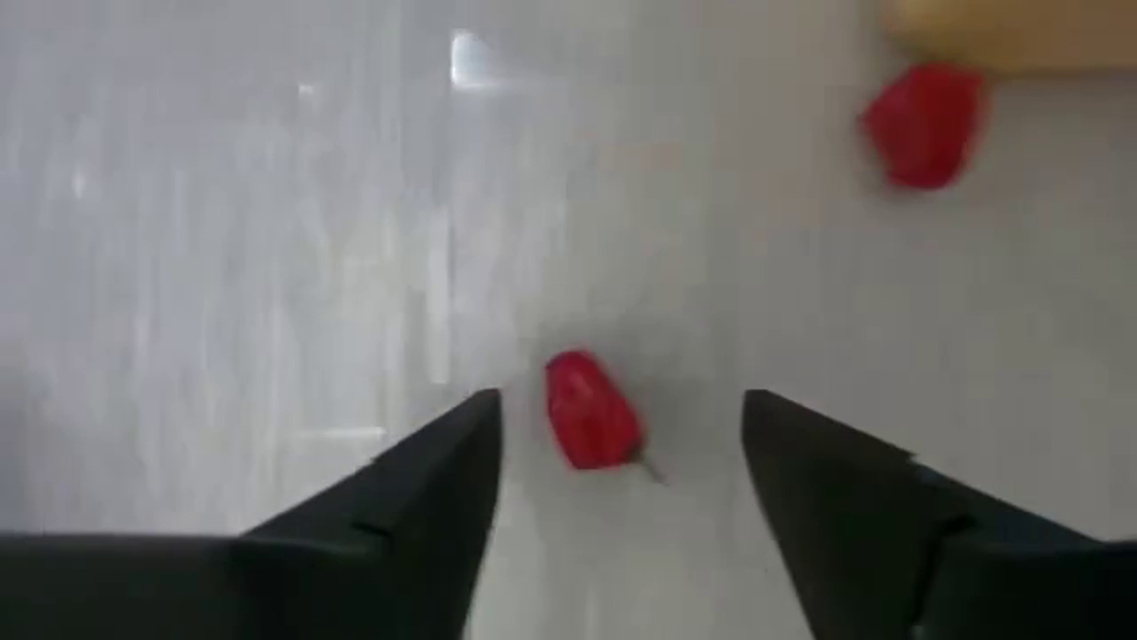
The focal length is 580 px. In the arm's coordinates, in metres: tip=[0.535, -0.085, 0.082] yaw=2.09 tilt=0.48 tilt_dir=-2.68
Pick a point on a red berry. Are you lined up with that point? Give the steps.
Red berry: at (590, 409)
Where the gripper would land: (604, 419)
Offset right in the picture: about -0.004 m
Offset up in the picture: about 0.002 m
Picture right, in the arm's axes = (cos(yaw), sin(yaw)) = (cos(2.09), sin(2.09)) = (-0.496, 0.868)
Picture up, in the arm's axes = (-sin(yaw), cos(yaw)) = (-0.868, -0.496)
Move = offset right * picture right + offset up * picture up = -0.004 * (-0.496, 0.868) + 0.002 * (-0.868, -0.496) = (0.000, -0.004) m
Target = tip + move = (0.535, -0.085) + (0.000, -0.004) = (0.535, -0.089) m
Length of the move = sqrt(0.000^2 + (-0.004)^2) = 0.004 m
Lined up (within 0.02 m)? 0.004 < 0.02, so yes
